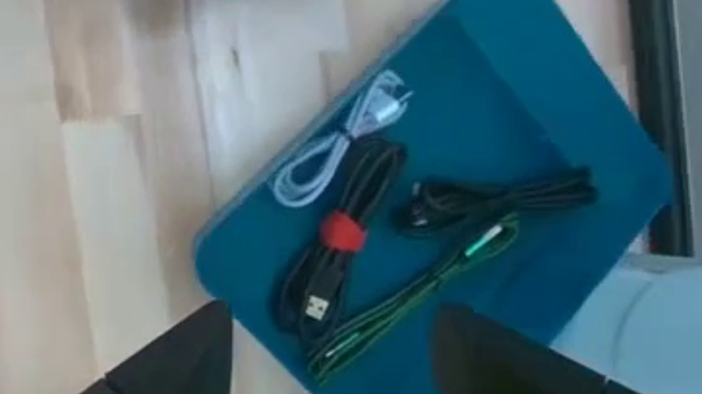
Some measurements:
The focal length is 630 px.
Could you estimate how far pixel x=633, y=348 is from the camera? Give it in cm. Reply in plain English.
The depth of pixel x=633, y=348 is 34.3 cm.

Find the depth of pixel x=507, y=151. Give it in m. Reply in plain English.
Looking through the camera, pixel x=507, y=151 is about 0.444 m away.

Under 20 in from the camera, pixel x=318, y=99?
Yes.

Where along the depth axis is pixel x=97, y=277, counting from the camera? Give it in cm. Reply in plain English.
Measured from the camera, pixel x=97, y=277 is 33.3 cm away.

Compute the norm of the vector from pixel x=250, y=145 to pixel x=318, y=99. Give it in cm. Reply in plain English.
The distance separating pixel x=250, y=145 and pixel x=318, y=99 is roughly 5.2 cm.

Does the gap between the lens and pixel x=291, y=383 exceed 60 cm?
No.

